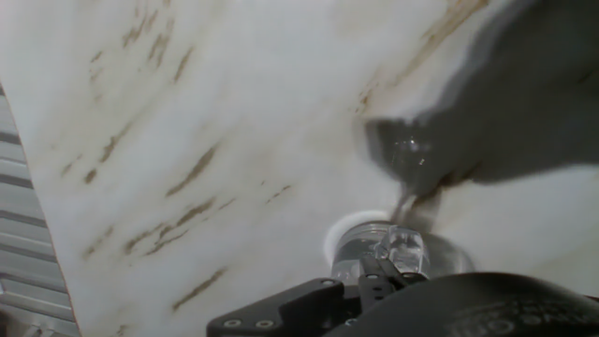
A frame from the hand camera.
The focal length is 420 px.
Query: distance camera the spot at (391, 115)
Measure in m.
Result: 0.274 metres
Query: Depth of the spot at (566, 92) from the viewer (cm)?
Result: 24.7 centimetres
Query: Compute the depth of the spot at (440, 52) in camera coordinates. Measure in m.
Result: 0.249 metres
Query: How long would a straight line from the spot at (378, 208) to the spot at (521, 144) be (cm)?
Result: 10.4 centimetres
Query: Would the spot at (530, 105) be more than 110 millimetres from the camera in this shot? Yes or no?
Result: yes
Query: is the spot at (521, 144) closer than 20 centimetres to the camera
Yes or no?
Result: no
